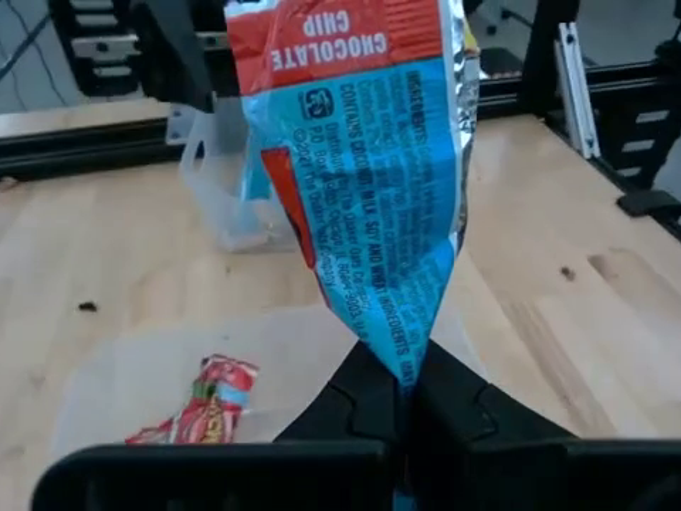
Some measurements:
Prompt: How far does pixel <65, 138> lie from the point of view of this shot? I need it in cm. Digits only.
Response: 53.3

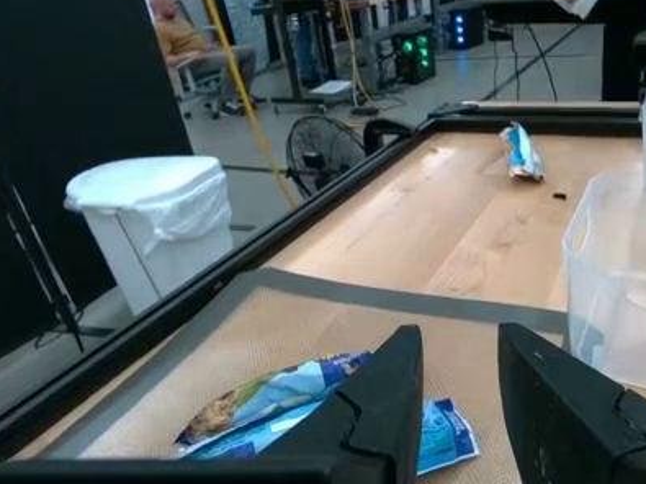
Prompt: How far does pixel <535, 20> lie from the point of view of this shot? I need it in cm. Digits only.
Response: 120.2

